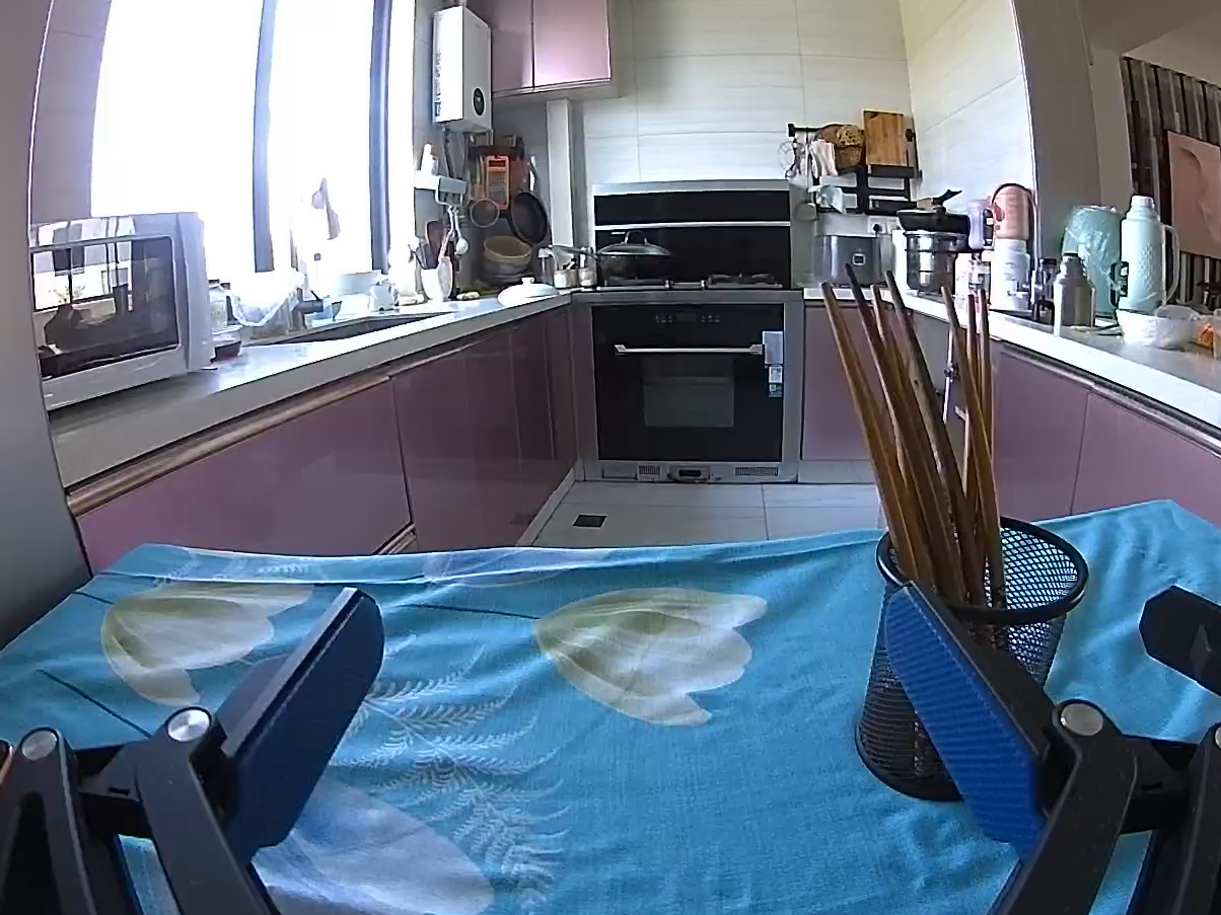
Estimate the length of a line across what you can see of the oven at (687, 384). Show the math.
Actual size ≈ 87.7 cm
Opposite edges: (583, 384), (800, 386)
Apparent size = √((800 − 583)² + (386 − 384)²) = 217 px
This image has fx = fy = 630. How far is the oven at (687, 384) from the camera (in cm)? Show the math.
Depth = focal length × actual size ÷ apparent size = 630 × 87.7 ÷ 217 = 254.6 cm
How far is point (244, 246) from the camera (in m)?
1.529
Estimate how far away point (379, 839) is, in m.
0.192
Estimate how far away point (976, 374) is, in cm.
26.7
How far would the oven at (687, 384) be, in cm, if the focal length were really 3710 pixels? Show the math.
Depth = focal length × actual size ÷ apparent size = 3710 × 87.7 ÷ 217 = 1499.4 cm
